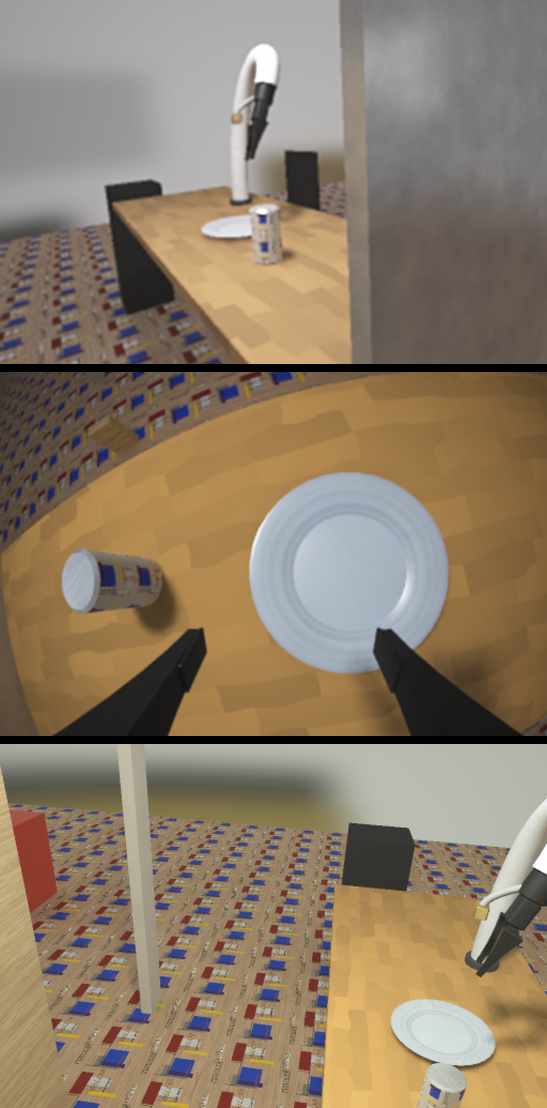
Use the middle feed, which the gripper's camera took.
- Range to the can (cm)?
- About 23.5 centimeters.
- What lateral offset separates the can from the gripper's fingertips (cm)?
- Left: 17.9 centimeters.
